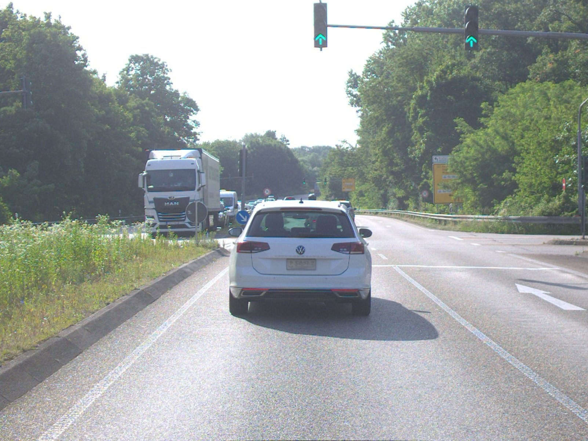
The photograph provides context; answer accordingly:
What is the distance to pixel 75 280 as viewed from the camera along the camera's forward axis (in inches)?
758

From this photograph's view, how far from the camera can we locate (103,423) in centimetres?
852

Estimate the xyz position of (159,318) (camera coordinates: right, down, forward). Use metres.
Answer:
(-1.65, 1.19, 15.44)

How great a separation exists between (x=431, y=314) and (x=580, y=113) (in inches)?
2088

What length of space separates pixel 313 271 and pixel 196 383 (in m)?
4.22

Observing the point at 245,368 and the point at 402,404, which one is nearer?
the point at 402,404

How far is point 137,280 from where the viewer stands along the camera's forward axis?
64.7ft

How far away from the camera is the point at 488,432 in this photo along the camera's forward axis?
325 inches

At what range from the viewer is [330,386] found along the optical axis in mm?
10240

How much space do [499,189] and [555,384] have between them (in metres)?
66.7

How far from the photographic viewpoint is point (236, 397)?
9612 mm

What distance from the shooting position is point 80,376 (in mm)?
10599

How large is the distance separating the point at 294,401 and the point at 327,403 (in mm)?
305

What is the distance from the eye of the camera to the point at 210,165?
5590 cm

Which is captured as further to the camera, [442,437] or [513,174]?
[513,174]

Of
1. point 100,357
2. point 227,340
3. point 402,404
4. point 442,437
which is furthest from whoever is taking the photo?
point 227,340

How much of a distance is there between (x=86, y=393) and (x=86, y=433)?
1.56 m

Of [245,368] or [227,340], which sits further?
[227,340]

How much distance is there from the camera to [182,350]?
1246cm

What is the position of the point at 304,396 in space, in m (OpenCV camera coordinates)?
(0.08, 1.35, 9.69)

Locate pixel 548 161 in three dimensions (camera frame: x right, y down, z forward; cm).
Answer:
(1374, -316, 6767)

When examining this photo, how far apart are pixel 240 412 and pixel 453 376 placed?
2576 mm

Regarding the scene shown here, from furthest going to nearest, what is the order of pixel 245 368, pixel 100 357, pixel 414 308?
pixel 414 308 → pixel 100 357 → pixel 245 368
